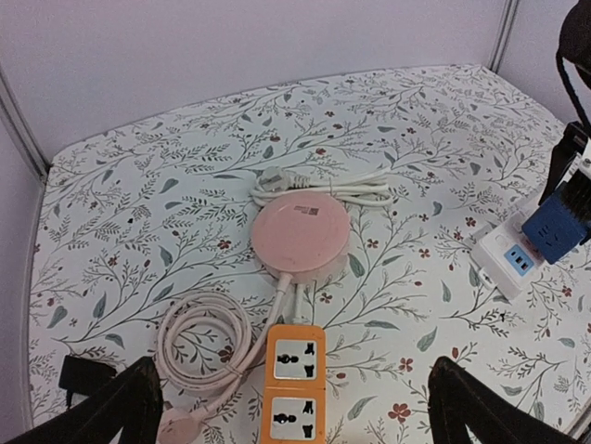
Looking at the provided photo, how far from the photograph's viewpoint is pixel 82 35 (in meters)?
0.361

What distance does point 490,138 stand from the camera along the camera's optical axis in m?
0.496

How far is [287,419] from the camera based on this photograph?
208mm

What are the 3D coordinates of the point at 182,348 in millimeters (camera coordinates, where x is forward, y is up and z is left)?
(272, -121, 107)

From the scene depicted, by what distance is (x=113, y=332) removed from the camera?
0.906ft

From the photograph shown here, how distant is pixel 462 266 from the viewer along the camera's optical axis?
33.0 cm

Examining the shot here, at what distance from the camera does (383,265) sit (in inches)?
13.11

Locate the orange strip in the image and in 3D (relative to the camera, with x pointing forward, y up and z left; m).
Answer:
(294,394), at (0.222, -0.134, 0.001)

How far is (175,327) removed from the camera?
27.7cm

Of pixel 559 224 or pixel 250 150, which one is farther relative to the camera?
pixel 250 150

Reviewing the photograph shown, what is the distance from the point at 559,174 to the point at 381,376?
265 mm

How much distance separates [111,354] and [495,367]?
0.385m

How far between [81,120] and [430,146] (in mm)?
608

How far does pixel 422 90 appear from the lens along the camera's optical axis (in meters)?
0.597

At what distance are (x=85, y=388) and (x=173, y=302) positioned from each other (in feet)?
0.417

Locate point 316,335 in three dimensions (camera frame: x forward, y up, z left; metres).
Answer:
(0.254, -0.095, -0.018)

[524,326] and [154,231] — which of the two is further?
[154,231]

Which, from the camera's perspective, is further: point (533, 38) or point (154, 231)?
point (533, 38)
